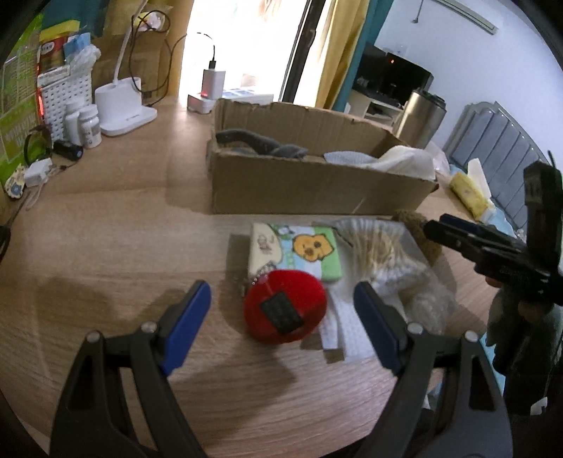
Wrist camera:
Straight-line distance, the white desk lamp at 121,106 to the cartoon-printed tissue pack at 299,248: 0.36 m.
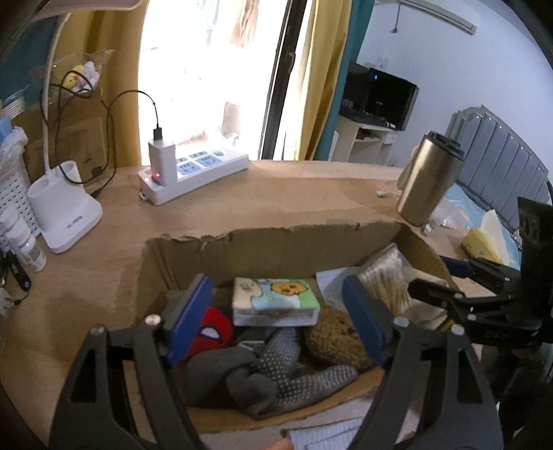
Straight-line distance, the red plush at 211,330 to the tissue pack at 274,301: 0.05 m.
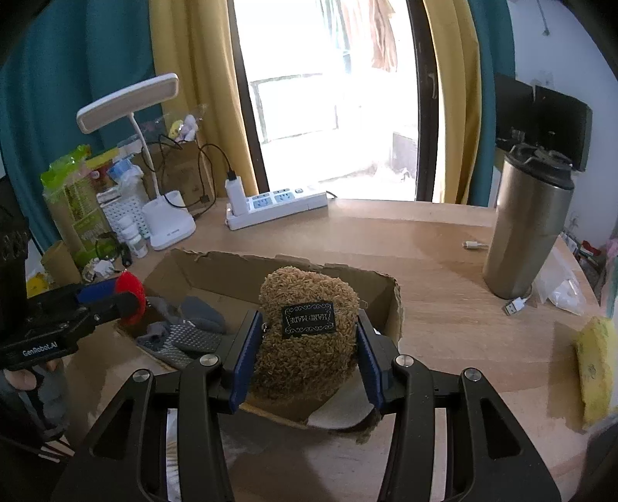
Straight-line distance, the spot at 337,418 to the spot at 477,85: 1.02 m.
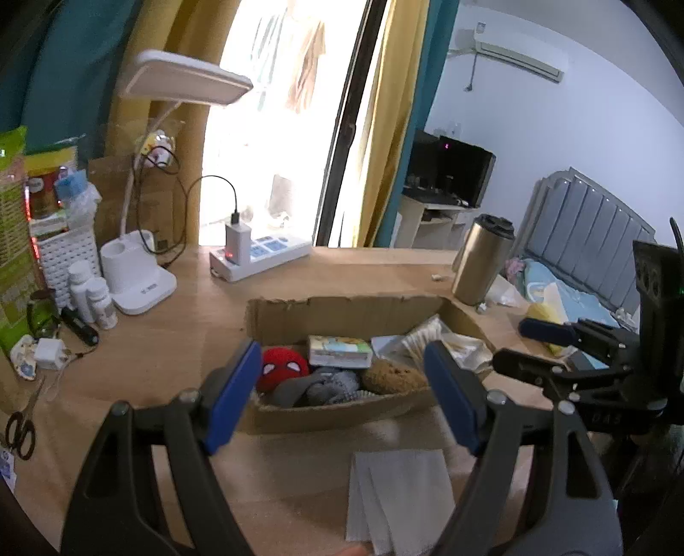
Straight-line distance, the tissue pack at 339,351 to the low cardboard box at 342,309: 0.05 m.
